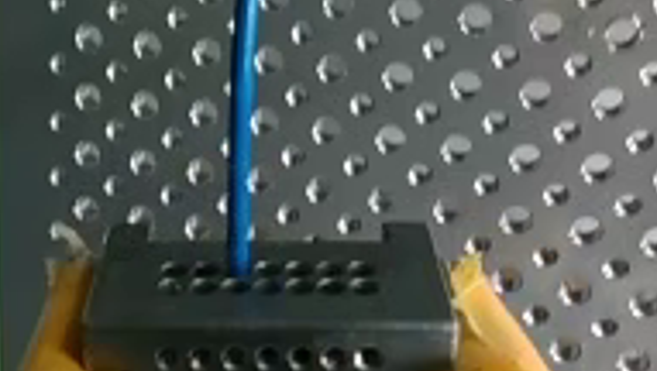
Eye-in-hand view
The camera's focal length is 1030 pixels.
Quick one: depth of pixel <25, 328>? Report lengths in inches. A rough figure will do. 14 in
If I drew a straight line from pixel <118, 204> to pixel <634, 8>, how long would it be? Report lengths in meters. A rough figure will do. 0.17 m
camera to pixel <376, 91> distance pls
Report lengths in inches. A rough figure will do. 12 in
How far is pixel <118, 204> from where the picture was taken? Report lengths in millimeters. 343 mm
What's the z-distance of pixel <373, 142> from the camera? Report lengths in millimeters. 319 mm
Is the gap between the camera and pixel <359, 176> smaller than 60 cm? yes
